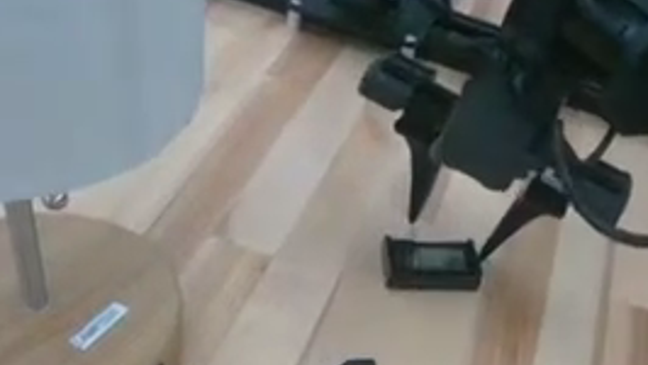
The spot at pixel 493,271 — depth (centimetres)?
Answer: 54.2 cm.
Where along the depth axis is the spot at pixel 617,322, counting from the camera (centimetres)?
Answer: I'd estimate 51.7 cm.
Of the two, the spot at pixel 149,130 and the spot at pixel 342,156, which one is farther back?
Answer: The spot at pixel 342,156.
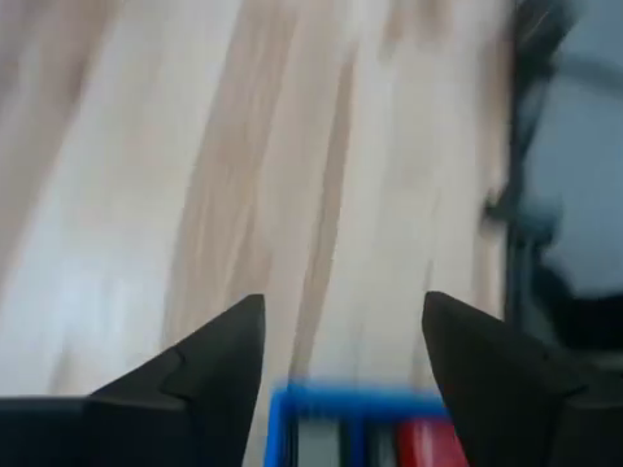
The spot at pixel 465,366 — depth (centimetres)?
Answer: 8.3 cm.
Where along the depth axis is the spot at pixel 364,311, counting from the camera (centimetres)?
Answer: I'd estimate 28.6 cm.
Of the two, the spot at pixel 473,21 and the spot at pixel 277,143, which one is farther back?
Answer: The spot at pixel 473,21.
